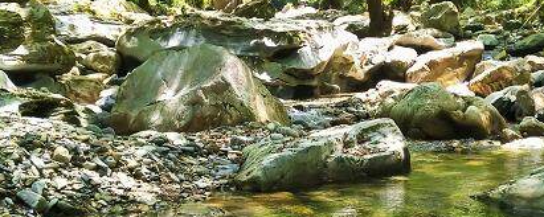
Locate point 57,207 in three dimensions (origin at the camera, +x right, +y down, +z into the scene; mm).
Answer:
(-1675, 771, 6152)

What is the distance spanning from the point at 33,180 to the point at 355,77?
10.0m

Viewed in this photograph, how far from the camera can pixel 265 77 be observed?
14436 millimetres

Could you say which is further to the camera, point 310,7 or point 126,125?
point 310,7

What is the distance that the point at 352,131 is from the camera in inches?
320

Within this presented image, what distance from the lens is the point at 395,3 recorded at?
2469 cm

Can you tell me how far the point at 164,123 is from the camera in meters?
9.49

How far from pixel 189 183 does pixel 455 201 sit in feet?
8.17

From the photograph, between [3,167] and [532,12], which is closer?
[3,167]

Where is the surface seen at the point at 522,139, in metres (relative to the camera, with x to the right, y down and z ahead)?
(3.21, 0.40, 9.81)

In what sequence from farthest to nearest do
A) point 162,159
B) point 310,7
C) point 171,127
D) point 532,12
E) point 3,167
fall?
1. point 310,7
2. point 532,12
3. point 171,127
4. point 162,159
5. point 3,167

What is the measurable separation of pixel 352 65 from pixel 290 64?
5.39 feet

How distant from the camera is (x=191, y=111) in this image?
950 cm

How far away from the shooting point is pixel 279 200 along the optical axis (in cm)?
671

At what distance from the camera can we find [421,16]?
19.6m

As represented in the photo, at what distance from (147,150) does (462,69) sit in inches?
362

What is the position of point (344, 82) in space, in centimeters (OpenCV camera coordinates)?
(148, -52, 1568)

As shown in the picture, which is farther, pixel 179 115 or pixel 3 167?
pixel 179 115

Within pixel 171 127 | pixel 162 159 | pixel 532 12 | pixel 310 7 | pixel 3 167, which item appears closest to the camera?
pixel 3 167

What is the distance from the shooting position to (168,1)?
27.3m

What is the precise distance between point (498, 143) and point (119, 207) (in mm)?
5395

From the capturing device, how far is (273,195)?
6.96 metres

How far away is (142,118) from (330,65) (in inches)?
251
